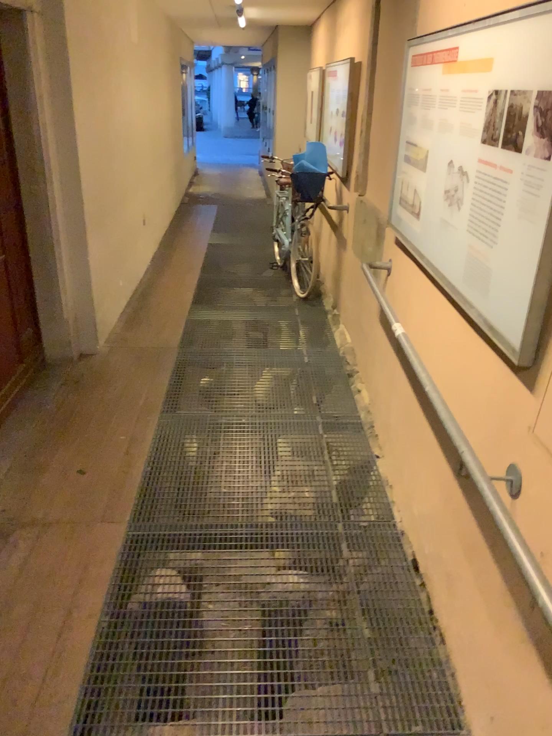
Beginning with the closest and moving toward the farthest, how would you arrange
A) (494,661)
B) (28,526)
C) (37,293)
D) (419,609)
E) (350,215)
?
(494,661), (419,609), (28,526), (37,293), (350,215)

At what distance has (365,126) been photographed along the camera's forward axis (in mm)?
4594

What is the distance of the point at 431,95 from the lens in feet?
8.30

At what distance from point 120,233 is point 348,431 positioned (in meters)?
2.61

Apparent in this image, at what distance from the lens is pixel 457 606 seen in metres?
2.02

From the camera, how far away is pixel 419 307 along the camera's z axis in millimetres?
2713

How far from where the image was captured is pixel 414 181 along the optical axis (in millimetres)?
2809

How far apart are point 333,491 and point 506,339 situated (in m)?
1.46

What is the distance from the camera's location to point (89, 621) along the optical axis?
2172 millimetres

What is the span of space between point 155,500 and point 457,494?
142cm

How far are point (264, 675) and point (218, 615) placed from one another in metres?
0.30

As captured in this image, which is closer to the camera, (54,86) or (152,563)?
(152,563)

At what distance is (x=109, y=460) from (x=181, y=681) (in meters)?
1.36

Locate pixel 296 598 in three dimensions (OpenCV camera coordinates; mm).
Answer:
(82, 920, 2350)

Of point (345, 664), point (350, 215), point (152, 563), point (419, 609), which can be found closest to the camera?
point (345, 664)

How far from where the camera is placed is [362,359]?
4062 mm

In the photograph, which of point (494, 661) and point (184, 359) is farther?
point (184, 359)

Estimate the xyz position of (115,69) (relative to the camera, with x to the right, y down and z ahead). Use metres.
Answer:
(-1.19, -2.16, 4.52)

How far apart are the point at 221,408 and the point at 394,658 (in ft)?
6.16

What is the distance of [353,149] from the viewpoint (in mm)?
4879

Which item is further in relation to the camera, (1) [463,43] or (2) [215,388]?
(2) [215,388]

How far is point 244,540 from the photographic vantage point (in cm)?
262

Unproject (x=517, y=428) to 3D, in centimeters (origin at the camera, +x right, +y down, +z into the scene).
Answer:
(68, 19, 171)
